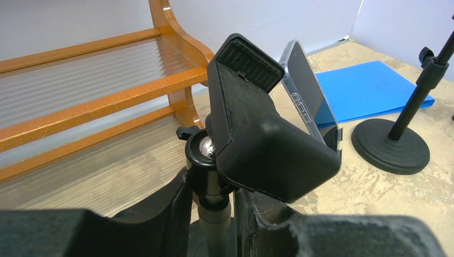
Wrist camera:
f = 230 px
Q: Determine where the phone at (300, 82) lies with respect to the gripper's fingertips, reporting x, y, z in cm with camera axes x right, y down, z forward.
A: (8.1, -7.5, 9.2)
